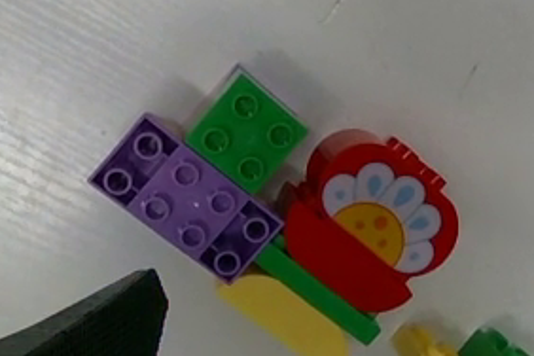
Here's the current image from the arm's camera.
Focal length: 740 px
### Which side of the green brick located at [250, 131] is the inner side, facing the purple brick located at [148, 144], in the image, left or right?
left

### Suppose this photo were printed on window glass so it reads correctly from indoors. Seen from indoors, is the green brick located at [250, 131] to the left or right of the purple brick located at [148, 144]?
right

